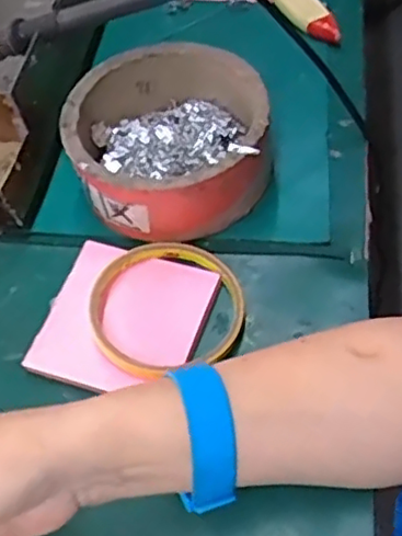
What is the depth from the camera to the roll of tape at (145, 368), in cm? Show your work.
Edges: (88, 311), (245, 311)
Physical size across the line of sight: about 8.8 cm
Apparent size = 245 - 88 = 157 px
Focal length: about 690 px
Distance = focal length * physical size / apparent size = 690 * 8.8 / 157 = 38.7 cm
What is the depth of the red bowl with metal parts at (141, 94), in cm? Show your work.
Edges: (60, 139), (269, 139)
Physical size across the line of sight: about 13.2 cm
Apparent size = 269 - 60 = 209 px
Distance = focal length * physical size / apparent size = 690 * 13.2 / 209 = 43.6 cm
